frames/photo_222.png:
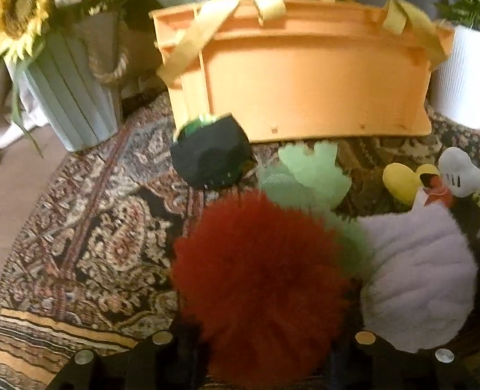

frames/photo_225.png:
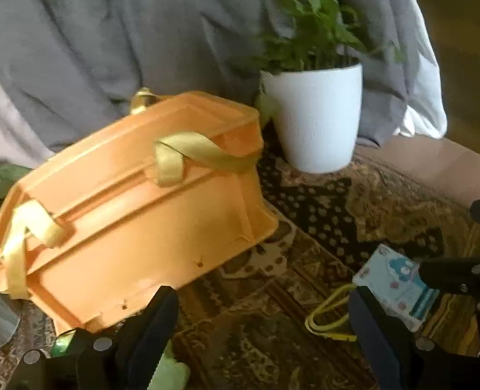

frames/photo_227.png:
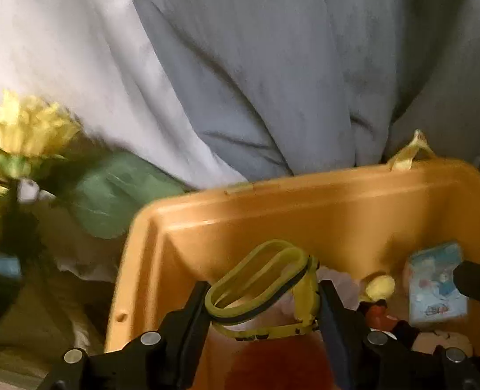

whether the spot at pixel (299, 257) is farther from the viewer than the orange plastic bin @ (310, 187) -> No.
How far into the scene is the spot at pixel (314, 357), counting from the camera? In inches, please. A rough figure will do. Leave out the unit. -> 6
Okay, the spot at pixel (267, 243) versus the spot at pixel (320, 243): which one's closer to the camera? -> spot at pixel (267, 243)
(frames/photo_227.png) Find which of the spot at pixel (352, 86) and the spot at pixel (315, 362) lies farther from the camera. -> spot at pixel (352, 86)
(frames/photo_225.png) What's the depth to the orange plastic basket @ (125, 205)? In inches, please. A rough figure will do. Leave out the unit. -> 8
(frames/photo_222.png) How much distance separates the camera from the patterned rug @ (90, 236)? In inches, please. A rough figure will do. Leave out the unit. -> 8
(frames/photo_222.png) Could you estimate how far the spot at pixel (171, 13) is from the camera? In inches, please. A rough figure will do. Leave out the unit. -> 7
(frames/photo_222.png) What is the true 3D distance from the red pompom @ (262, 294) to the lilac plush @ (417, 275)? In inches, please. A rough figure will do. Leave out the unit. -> 3
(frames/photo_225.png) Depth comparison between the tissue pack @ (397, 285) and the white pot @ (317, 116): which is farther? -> white pot
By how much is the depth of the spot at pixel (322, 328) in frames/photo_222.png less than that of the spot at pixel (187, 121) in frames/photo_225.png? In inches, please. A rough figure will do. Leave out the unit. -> 12
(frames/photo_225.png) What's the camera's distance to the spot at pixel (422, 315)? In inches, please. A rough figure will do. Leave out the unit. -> 6
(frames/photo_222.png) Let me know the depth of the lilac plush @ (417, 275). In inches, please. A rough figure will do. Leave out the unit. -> 4
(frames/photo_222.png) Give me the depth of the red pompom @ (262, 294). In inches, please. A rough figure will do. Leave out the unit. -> 3
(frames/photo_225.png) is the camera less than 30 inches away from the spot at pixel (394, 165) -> Yes.
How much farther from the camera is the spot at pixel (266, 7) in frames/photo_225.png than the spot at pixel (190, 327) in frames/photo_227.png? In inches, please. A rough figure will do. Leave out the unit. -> 11
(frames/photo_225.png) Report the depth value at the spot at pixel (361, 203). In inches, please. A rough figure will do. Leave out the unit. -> 12
